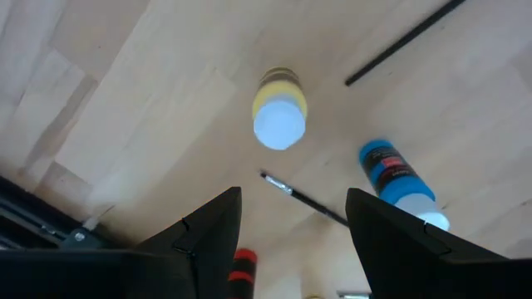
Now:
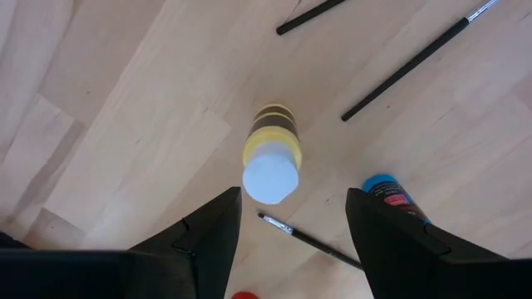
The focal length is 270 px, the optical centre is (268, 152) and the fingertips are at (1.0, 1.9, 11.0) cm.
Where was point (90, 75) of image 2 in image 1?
[101, 30]
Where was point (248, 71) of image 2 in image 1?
[256, 33]
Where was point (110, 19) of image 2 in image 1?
out of view
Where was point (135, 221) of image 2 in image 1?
[142, 178]
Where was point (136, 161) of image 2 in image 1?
[145, 119]
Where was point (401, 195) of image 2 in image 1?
[396, 157]
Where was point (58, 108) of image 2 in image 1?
[69, 61]
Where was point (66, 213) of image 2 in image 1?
[76, 168]
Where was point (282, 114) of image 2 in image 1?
[289, 73]
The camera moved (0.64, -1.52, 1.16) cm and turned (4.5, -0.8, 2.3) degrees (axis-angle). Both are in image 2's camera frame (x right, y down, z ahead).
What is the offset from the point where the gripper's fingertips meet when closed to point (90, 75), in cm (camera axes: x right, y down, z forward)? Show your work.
Same point in image 1: (101, 30)
Lens distortion: small
Corrected for the turn = (101, 30) rotated by (-4.5, 0.8, -2.3) degrees = (107, 62)
Shift in x = 107 - 90 = 17 px
Pixels from centre = 107 - 268 = -161 px
Depth = (focal length * move right - pixels from centre * move ahead) / shift = (270 * 0.64 - (-161) * 1.16) / 17 = (172.8 - (-186.76)) / 17 = 359.56 / 17 = 21.2 cm
Right of the camera ≈ -14.2 cm
Down from the camera ≈ -6.1 cm
From the fingertips = (right, down, depth) - fingertips = (-14.2, -6.1, 21.2) - (1.0, 1.9, 11.0) = (-15.2, -8.0, 10.2) cm
Between the fingers? no
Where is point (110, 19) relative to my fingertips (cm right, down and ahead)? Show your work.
Same point in image 1: out of view, so can't triangulate
Depth ≈ 19.5 cm
Right of the camera ≈ -11.6 cm
Down from the camera ≈ -9.7 cm
From the fingertips = (right, down, depth) - fingertips = (-11.6, -9.7, 19.5) - (1.0, 1.9, 11.0) = (-12.6, -11.6, 8.5) cm
Between the fingers? no
